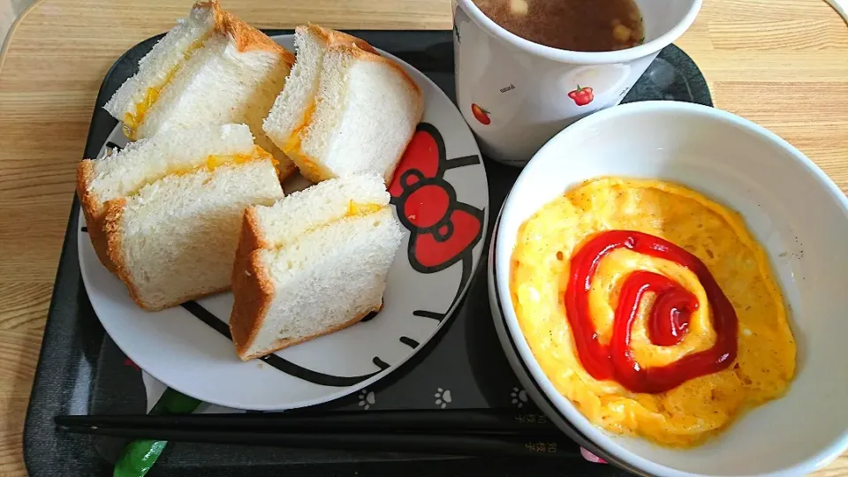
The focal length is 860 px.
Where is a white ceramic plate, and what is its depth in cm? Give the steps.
Location: (347, 350)
Edges: (156, 378), (485, 201)
Apparent size = √((485 − 156)² + (378 − 201)²) = 374 px
Real size ≈ 15.4 cm
Distance from the camera = focal length × real size ÷ apparent size = 860 × 15.4 ÷ 374 = 35.4 cm
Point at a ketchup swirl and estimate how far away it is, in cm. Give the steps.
Location: (659, 319)
Edges: (571, 266), (726, 367)
Apparent size = √((726 − 571)² + (367 − 266)²) = 185 px
Real size ≈ 7.1 cm
Distance from the camera = focal length × real size ÷ apparent size = 860 × 7.1 ÷ 185 = 33.0 cm
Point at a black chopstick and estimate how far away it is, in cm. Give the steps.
Location: (358, 440)
Edges: (61, 429), (573, 447)
Apparent size = √((573 − 61)² + (447 − 429)²) = 512 px
Real size ≈ 19.4 cm
Distance from the camera = focal length × real size ÷ apparent size = 860 × 19.4 ÷ 512 = 32.6 cm
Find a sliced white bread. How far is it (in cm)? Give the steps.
Location: (176, 209)
Edges: (105, 264), (255, 146)
Apparent size = √((255 − 105)² + (264 − 146)²) = 191 px
Real size ≈ 7.7 cm
Distance from the camera = focal length × real size ÷ apparent size = 860 × 7.7 ÷ 191 = 34.7 cm
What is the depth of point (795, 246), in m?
0.346
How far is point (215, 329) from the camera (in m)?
0.354
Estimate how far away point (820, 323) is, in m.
0.333
